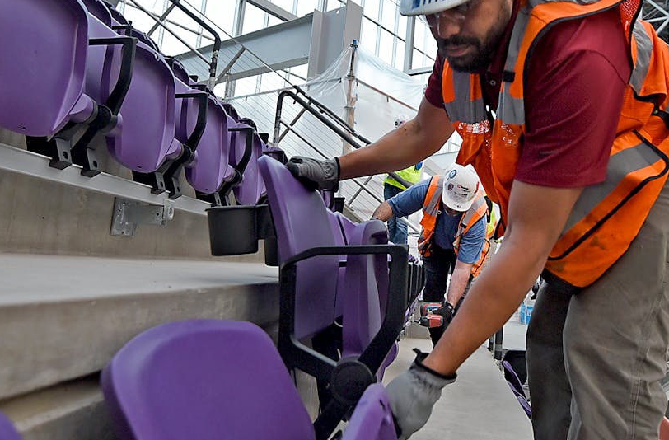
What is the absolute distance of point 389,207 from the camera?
13.3ft

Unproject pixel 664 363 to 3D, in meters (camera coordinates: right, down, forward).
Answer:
(0.69, 0.30, 1.13)

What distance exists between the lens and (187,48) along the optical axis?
22.2 ft

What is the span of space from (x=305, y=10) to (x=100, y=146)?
9.01m

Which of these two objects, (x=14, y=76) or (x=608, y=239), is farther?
(x=14, y=76)

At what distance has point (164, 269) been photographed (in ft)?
5.47

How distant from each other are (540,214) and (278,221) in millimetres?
585

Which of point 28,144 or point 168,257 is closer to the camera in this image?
point 28,144

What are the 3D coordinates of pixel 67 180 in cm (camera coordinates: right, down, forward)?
(-86, -13, 202)

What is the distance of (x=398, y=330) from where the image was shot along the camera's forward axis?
4.19 feet

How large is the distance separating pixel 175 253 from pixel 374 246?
172 centimetres

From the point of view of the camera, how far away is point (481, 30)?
115cm

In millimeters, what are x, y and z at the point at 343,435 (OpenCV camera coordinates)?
(14, 227, 625)

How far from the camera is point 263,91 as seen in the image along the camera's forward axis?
290 inches

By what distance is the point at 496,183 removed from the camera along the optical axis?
135 centimetres

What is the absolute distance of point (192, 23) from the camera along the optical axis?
8881 mm

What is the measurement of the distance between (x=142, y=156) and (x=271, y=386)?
1.68 m

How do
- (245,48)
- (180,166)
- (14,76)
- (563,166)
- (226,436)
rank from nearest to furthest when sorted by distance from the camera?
(226,436)
(563,166)
(14,76)
(180,166)
(245,48)

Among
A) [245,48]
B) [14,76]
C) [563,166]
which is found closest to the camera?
[563,166]

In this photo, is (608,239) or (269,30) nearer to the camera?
(608,239)

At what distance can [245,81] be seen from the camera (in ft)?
30.4

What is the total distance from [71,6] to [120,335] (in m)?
1.45
